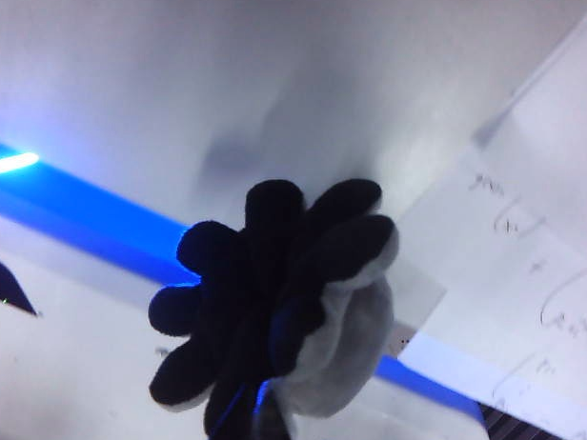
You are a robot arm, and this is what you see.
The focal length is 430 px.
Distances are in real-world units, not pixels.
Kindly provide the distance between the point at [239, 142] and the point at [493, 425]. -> 210 mm
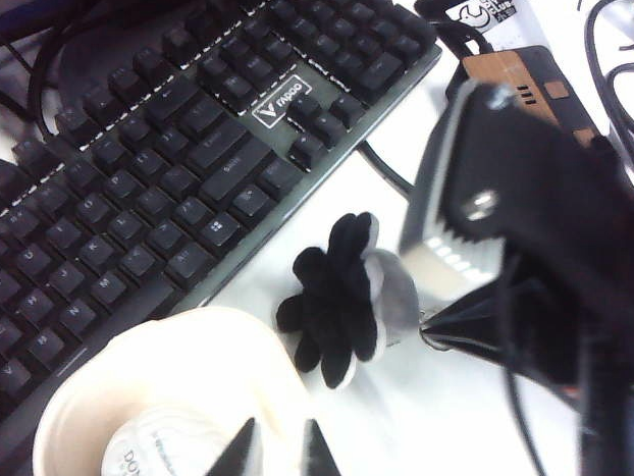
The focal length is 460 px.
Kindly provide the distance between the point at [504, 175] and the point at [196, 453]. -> 168 mm
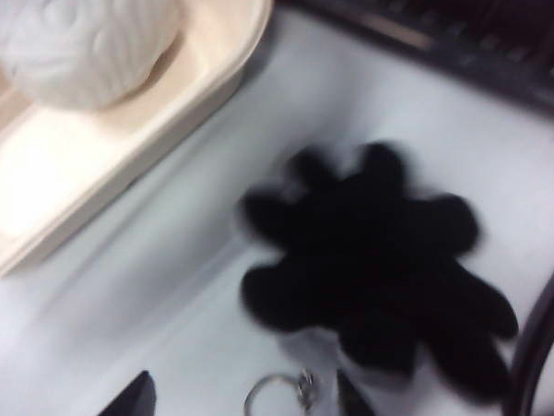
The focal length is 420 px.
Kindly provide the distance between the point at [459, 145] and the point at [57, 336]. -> 187 mm
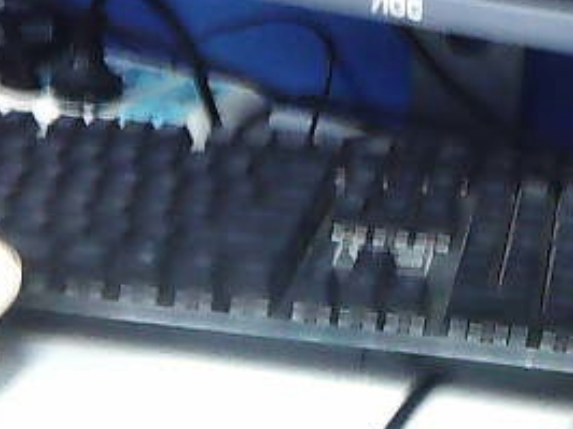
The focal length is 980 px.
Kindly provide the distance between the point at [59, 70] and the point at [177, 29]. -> 76 mm
